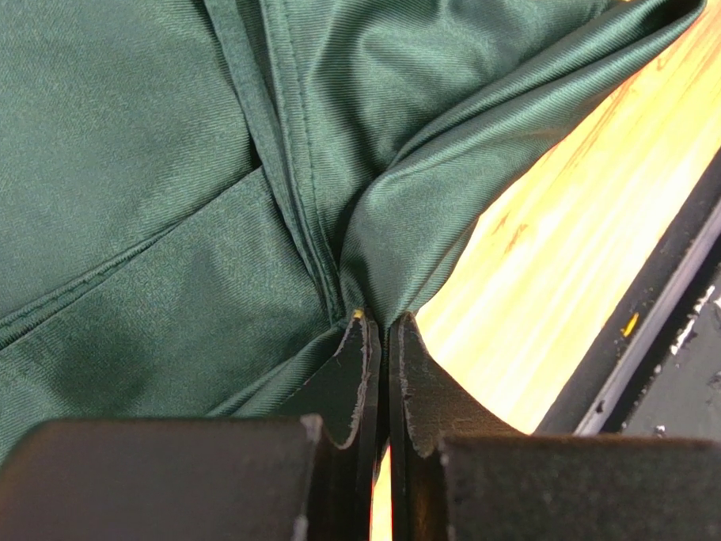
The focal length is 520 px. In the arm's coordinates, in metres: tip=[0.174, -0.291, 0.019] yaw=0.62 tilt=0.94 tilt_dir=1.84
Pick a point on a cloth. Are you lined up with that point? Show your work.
Cloth: at (199, 154)
Where the gripper would land if lowered straight down: (365, 320)
Error right in the image: about -0.050 m
Error up in the image: about 0.047 m
Image right, in the arm's axes = (cos(yaw), sin(yaw)) = (cos(0.62), sin(0.62)) = (0.814, 0.581)
Image up, in the arm's axes = (-sin(yaw), cos(yaw)) = (-0.581, 0.814)
Move = error right * image right + error up * image up = -0.050 * (0.814, 0.581) + 0.047 * (-0.581, 0.814) = (-0.068, 0.009) m
Goal = tip + move = (0.174, -0.291) + (-0.068, 0.009) = (0.106, -0.282) m
Length of the move = sqrt((-0.068)^2 + 0.009^2) = 0.069 m
Lined up (within 0.02 m)? 0.069 >= 0.02, so no
